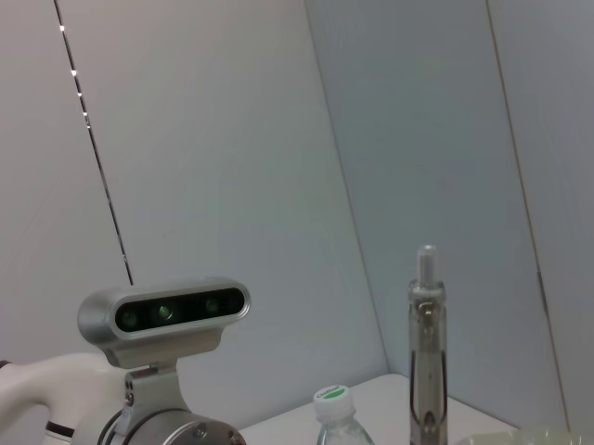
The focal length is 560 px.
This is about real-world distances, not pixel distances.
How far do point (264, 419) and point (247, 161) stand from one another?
1.347 ft

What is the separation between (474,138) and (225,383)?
526 mm

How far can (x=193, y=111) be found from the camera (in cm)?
85.8

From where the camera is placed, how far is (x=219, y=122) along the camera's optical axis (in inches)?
34.32

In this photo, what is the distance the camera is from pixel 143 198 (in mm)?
833

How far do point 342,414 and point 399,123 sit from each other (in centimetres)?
43.1

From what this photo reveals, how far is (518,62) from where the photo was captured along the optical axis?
54.9 cm

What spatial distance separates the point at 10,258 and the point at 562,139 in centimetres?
69.6

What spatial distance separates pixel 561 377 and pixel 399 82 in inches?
15.82

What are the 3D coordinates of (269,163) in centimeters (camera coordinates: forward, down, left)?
(90.0, -9.7, 5.4)

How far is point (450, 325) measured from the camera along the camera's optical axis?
768 millimetres

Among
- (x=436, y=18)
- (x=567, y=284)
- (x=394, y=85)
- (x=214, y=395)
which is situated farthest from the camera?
(x=214, y=395)

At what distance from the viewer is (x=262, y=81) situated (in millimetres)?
896

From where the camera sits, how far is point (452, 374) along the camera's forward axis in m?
0.79

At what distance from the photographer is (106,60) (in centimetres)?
81.4

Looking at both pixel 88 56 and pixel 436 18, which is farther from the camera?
pixel 88 56

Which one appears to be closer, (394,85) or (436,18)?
(436,18)

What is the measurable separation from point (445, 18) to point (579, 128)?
0.21m

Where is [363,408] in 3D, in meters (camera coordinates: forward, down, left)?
(0.849, 0.277, -0.090)

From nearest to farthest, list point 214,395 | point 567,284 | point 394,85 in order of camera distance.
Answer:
1. point 567,284
2. point 394,85
3. point 214,395

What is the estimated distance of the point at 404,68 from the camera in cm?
71.9

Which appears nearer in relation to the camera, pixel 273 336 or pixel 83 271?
pixel 83 271

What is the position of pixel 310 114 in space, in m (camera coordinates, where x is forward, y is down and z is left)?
(0.925, -0.181, -0.012)
